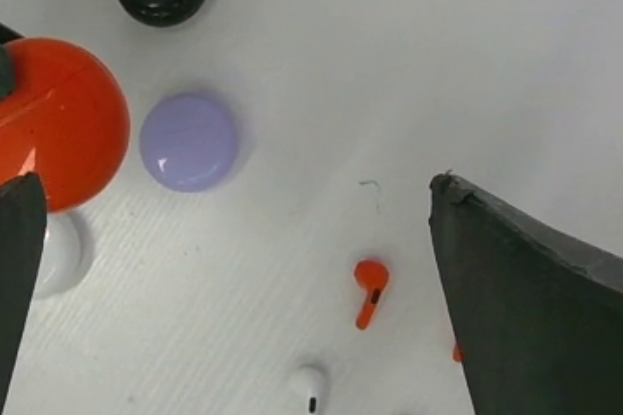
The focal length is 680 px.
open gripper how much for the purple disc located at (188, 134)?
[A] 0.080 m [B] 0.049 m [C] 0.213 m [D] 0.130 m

B

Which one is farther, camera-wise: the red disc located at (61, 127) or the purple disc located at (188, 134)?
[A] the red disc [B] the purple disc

B

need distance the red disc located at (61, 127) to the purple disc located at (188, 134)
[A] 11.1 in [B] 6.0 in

B

